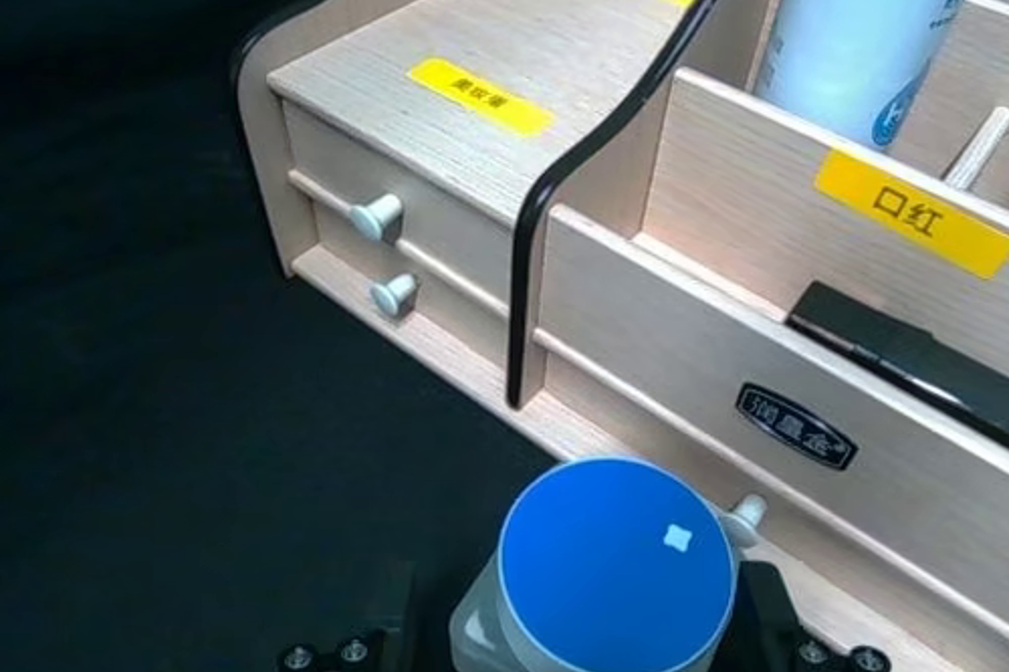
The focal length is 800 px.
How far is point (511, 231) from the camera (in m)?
0.21
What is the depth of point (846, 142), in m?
0.20
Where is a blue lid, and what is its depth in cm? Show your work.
Position in the image: (614, 555)
Endpoints: (499, 568), (731, 568)
Apparent size = 731 - 499 = 232 px
Real size: about 5.2 cm
Depth = focal length * real size / apparent size = 800 * 5.2 / 232 = 17.9 cm
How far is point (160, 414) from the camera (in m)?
0.26
